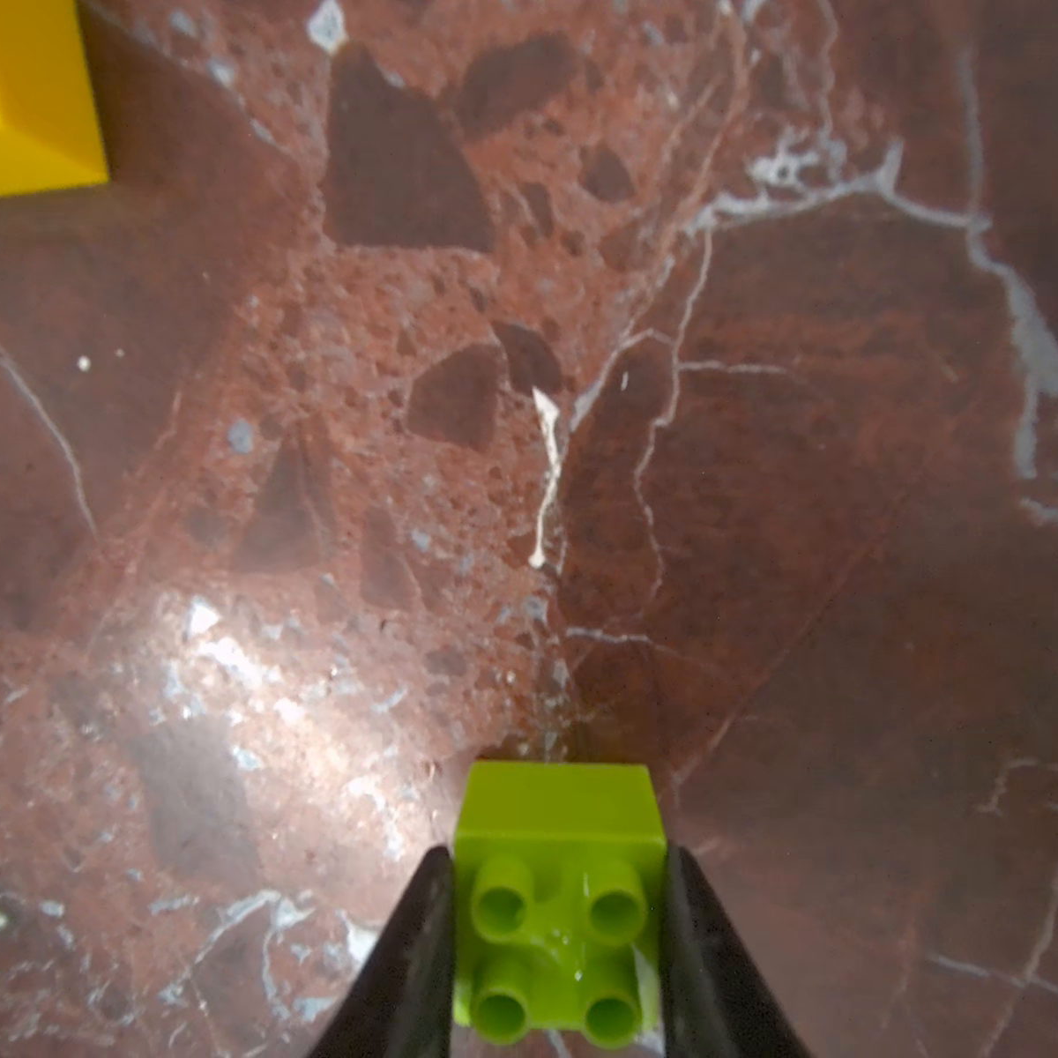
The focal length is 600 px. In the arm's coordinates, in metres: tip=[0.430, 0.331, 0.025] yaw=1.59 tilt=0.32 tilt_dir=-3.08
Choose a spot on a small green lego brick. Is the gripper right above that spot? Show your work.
Small green lego brick: at (560, 824)
Spot straight below the gripper: (556, 873)
Error right in the picture ~ 0.000 m
Error up in the picture ~ 0.011 m
Picture right, in the arm's axes = (cos(yaw), sin(yaw)) = (cos(1.59), sin(1.59)) = (-0.019, 1.000)
Picture up, in the arm's axes = (-sin(yaw), cos(yaw)) = (-1.000, -0.019)
Move = error right * picture right + error up * picture up = 0.000 * (-0.019, 1.000) + 0.011 * (-1.000, -0.019) = (-0.011, 0.000) m
New position = tip + move = (0.430, 0.331) + (-0.011, 0.000) = (0.419, 0.331) m
Length of the move = sqrt((-0.011)**2 + 0.000**2) = 0.011 m
Lined up (within 0.02 m)? 0.011 < 0.02, so yes
